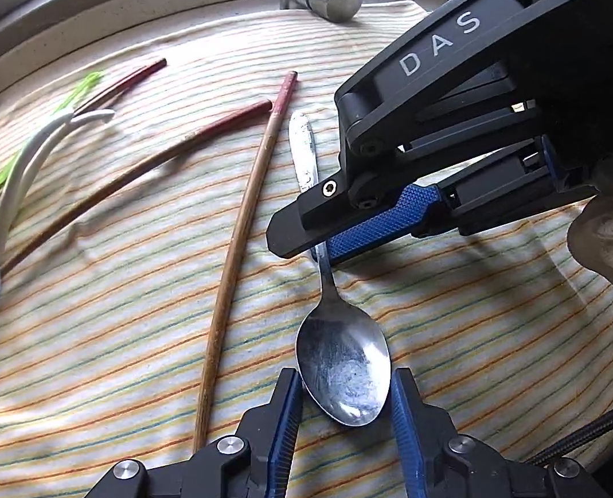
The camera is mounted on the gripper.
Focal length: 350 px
**Hey, which is nearer the camera, the striped towel at column 95, row 393 or the point at column 163, row 203?**
the striped towel at column 95, row 393

**How far is the long chopstick at column 232, row 262 from where the picture was taken (cm)?**
14.7 cm

**Depth reading at the metal spoon at column 344, row 365 (cm)?**
12.2 cm

**please estimate depth for the point at column 193, row 274
(in cm)**
14.7 cm

**Which is nearer in depth, the point at column 374, row 315 or the point at column 475, row 151?**
the point at column 475, row 151

**Compare the point at column 125, row 29 with the point at column 251, row 269: which one is closer to the camera?**
the point at column 251, row 269

**Depth estimate for the point at column 559, row 259, please. (in cm)**
15.5 cm

